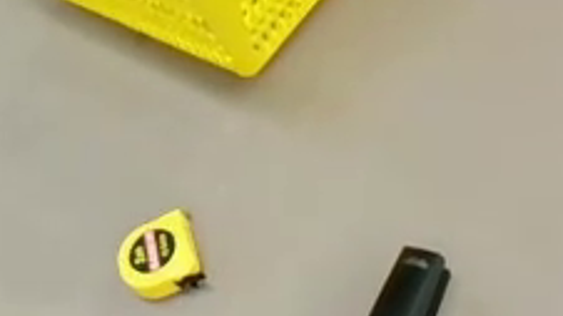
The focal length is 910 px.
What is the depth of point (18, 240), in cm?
74.9
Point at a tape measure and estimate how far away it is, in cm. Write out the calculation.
Position in the image: (158, 260)
Edge pixels: (121, 275), (196, 243)
Span in the image = √((196 - 121)² + (275 - 243)²) = 82 px
Actual span ≈ 6.2 cm
Depth = focal length × actual span / span in the image = 910 × 6.2 / 82 = 68.8 cm
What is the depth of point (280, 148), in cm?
71.4
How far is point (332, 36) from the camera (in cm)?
76.4
